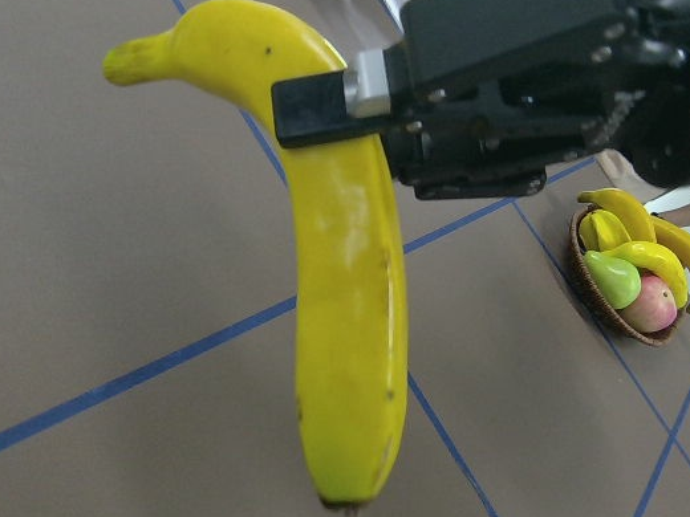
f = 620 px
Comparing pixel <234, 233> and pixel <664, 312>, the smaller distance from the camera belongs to pixel <234, 233>.
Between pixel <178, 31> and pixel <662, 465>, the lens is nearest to pixel <178, 31>.
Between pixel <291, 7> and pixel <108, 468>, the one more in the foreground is pixel <108, 468>.
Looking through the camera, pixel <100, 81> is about 53.0 cm away.
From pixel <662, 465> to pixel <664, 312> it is 20.9 cm.
